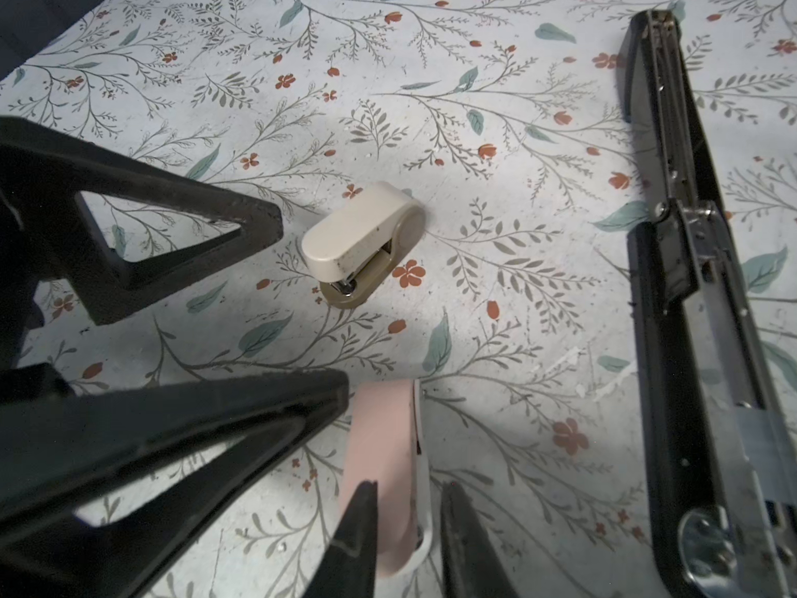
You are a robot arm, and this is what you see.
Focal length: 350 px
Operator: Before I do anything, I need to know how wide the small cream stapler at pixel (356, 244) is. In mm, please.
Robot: Around 40 mm across.
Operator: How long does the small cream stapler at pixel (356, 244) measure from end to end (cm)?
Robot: Maybe 6.3 cm.
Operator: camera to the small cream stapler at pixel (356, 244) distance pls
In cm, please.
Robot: About 15.8 cm.
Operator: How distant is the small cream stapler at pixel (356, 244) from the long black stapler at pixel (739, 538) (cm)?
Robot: 16.4 cm
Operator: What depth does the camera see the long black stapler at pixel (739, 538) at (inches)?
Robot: Roughly 4.2 in from the viewpoint.
